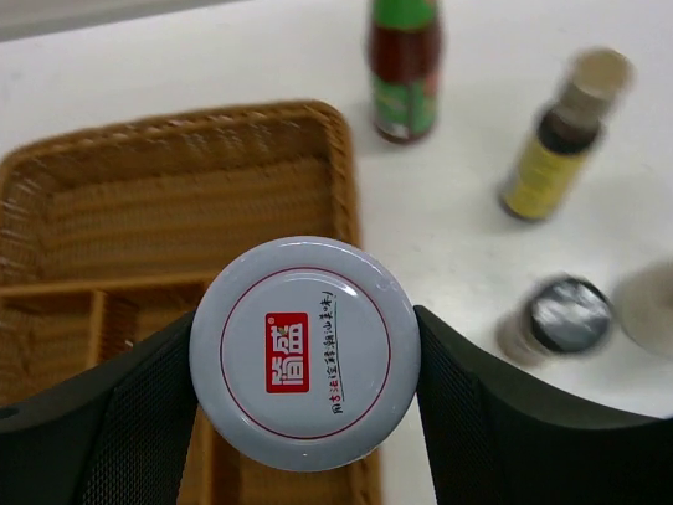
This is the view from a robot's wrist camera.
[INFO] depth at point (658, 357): 33.2 centimeters
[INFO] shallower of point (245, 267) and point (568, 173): point (245, 267)
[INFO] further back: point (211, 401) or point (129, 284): point (129, 284)
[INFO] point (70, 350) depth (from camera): 38.6 centimeters
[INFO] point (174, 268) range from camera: 39.3 centimeters
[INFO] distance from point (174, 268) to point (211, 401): 28.8 centimeters
